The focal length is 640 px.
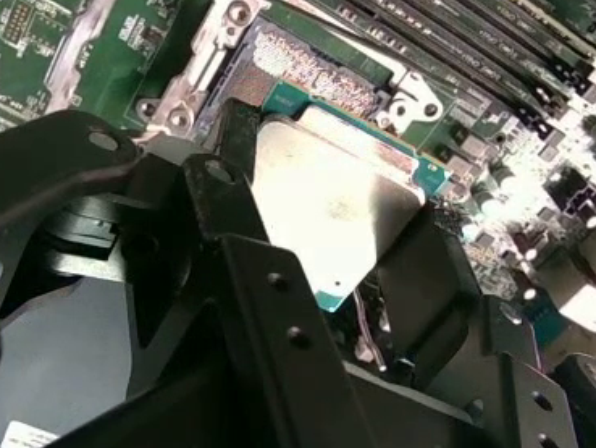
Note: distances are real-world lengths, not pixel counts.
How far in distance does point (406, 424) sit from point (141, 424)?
3.8 centimetres

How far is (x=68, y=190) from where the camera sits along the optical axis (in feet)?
0.312

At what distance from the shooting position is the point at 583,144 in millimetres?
261

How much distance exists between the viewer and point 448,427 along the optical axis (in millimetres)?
93

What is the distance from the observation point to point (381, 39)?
233 millimetres

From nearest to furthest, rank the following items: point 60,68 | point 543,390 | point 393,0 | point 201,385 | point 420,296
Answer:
point 201,385 < point 543,390 < point 420,296 < point 60,68 < point 393,0

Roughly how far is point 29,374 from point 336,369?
0.519ft

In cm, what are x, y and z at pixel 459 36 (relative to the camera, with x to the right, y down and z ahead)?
(5.9, -6.8, 23.3)

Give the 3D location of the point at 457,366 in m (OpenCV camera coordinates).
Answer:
(0.029, 0.025, 0.115)

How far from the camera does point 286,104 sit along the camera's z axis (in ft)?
0.478

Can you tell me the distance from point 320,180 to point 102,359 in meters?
0.123

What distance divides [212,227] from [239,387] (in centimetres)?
3.0

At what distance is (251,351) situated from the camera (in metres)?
0.077

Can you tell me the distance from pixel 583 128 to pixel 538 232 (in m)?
0.050

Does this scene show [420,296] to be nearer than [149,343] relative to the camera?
No

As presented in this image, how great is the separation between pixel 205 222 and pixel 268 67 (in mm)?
148

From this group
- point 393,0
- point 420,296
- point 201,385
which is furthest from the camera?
point 393,0

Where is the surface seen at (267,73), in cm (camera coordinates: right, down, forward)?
(-1.1, -5.6, 23.7)

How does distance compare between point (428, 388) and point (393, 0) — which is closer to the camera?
point (428, 388)

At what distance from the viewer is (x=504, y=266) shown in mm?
291

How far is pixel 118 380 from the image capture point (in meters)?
0.223

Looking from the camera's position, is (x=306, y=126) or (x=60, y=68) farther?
(x=60, y=68)

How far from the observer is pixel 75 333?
0.749 feet
